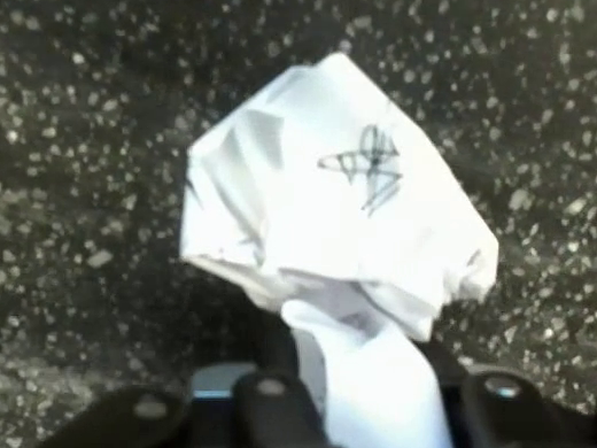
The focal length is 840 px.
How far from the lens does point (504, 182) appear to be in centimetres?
17.3

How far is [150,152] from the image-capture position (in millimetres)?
161

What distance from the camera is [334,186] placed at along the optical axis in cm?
15.0

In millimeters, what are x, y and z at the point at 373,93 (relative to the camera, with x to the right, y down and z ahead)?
(13, -23, 154)

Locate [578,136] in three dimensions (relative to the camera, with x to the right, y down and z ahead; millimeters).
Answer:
(52, -17, 170)

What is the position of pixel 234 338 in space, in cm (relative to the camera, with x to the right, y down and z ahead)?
(-1.4, 2.5, 18.3)

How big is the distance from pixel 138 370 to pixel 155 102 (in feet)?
0.208

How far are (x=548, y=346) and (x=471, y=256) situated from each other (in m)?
0.050

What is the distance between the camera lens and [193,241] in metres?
0.151

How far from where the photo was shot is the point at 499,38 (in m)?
0.159

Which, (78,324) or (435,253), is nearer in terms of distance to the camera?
(435,253)

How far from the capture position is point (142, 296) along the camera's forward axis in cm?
17.6

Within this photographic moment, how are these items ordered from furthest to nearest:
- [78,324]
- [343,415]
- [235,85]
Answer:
[78,324]
[235,85]
[343,415]

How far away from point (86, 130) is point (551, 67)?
87 mm

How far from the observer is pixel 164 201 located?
16.6 centimetres

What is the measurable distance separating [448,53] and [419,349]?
54 mm

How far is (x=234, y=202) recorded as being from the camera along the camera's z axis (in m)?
0.151

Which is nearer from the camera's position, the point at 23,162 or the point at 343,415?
the point at 343,415

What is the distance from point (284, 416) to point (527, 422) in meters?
0.035

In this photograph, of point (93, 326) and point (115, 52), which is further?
point (93, 326)

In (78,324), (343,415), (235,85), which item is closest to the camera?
(343,415)

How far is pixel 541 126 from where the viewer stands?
16.8 cm

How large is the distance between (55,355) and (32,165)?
46 mm
